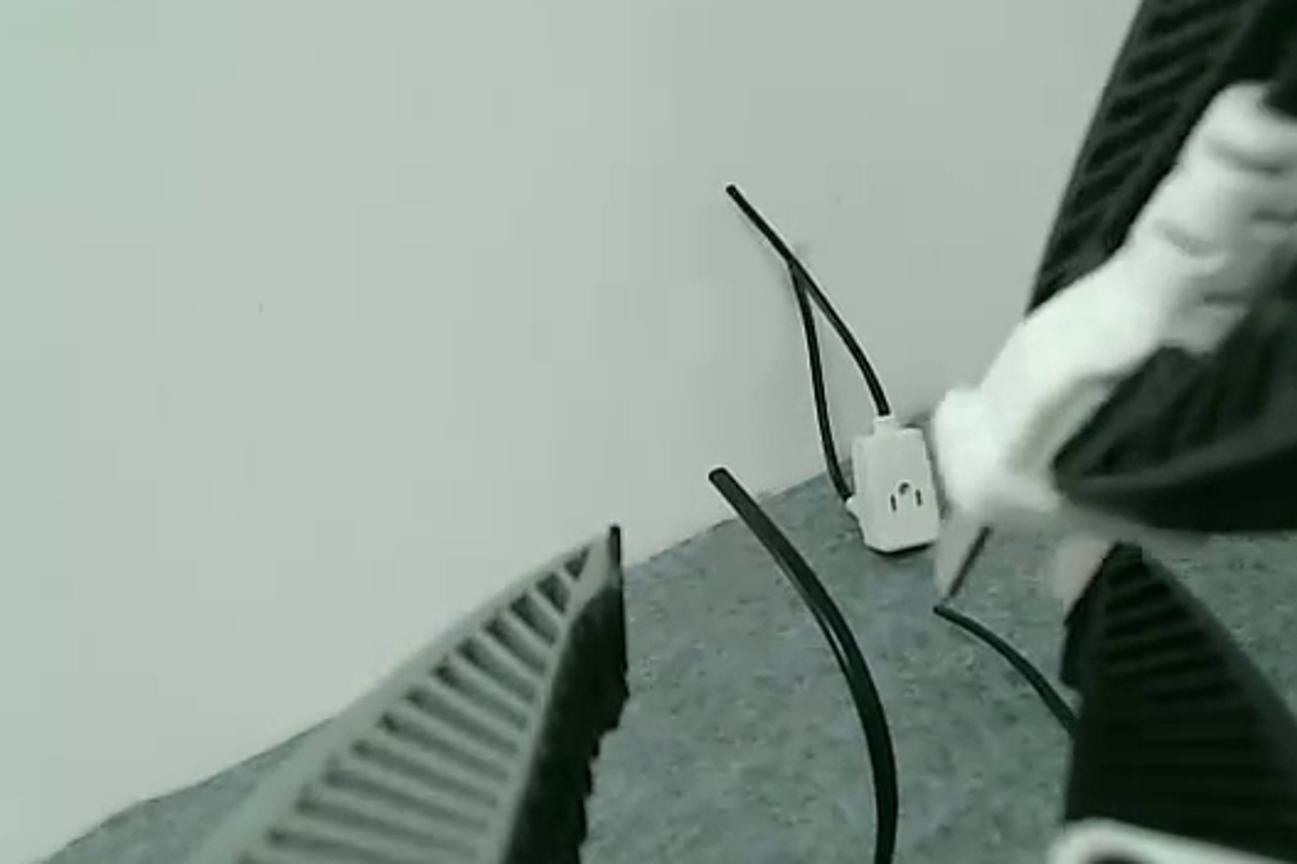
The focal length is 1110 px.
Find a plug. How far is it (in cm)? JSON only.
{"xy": [892, 503], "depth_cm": 47.9}
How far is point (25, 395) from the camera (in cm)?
42.2
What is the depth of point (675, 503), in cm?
55.1
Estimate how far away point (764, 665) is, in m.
0.444
